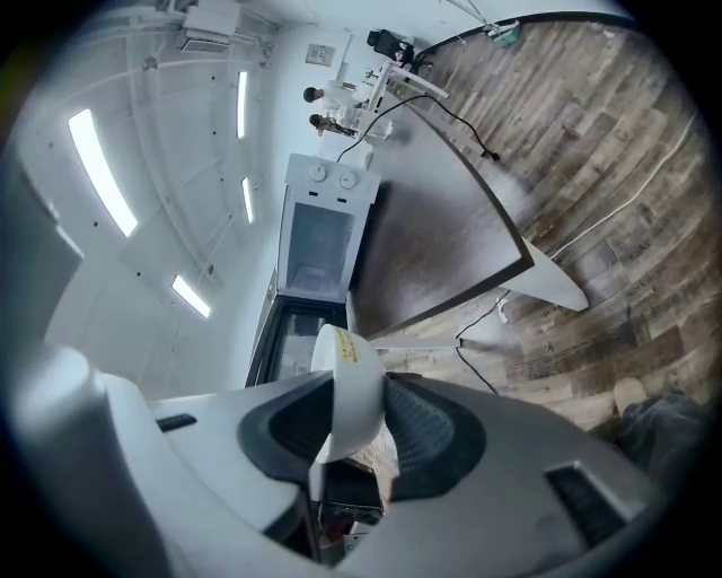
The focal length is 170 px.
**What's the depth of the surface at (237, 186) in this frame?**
3221 mm

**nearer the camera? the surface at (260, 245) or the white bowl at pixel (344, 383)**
the white bowl at pixel (344, 383)

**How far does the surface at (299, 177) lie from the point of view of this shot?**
366 mm

